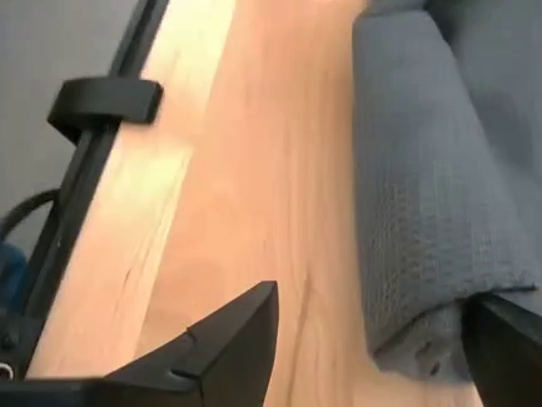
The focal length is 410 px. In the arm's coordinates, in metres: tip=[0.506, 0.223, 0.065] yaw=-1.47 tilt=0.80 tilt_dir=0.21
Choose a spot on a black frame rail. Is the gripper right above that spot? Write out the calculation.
Black frame rail: at (107, 93)
Going straight down, the gripper lands at: (373, 339)
Gap right in the image: about -0.136 m
Gap up in the image: about 0.126 m
Image right, in the arm's axes = (cos(yaw), sin(yaw)) = (cos(-1.47), sin(-1.47)) = (0.101, -0.995)
Image up, in the arm's axes = (-sin(yaw), cos(yaw)) = (0.995, 0.101)
Move = gap right * image right + gap up * image up = -0.136 * (0.101, -0.995) + 0.126 * (0.995, 0.101) = (0.112, 0.148) m
Goal = tip + move = (0.506, 0.223) + (0.112, 0.148) = (0.618, 0.371) m
Distance to move = sqrt(0.112^2 + 0.148^2) = 0.186 m
Lined up (within 0.02 m)? 0.186 >= 0.02, so no
